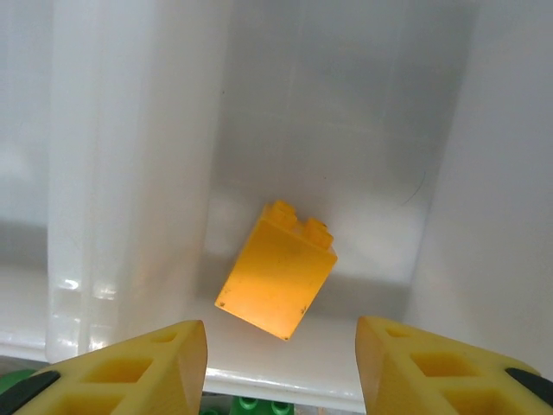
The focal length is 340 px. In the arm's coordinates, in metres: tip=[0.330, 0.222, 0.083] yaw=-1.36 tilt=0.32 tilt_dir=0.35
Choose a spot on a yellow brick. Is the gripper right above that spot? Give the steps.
Yellow brick: at (287, 259)
Going straight down, the gripper lands at: (284, 293)
Offset right in the picture ~ 0.001 m
Offset up in the picture ~ 0.013 m
Picture right, in the arm's axes = (cos(yaw), sin(yaw)) = (cos(-1.36), sin(-1.36)) = (0.209, -0.978)
Picture up, in the arm's axes = (-sin(yaw), cos(yaw)) = (0.978, 0.209)
Move = offset right * picture right + offset up * picture up = 0.001 * (0.209, -0.978) + 0.013 * (0.978, 0.209) = (0.013, 0.002) m
New position = tip + move = (0.330, 0.222) + (0.013, 0.002) = (0.343, 0.224) m
Length of the move = sqrt(0.013**2 + 0.002**2) = 0.013 m
Lined up (within 0.02 m)? 0.013 < 0.02, so yes
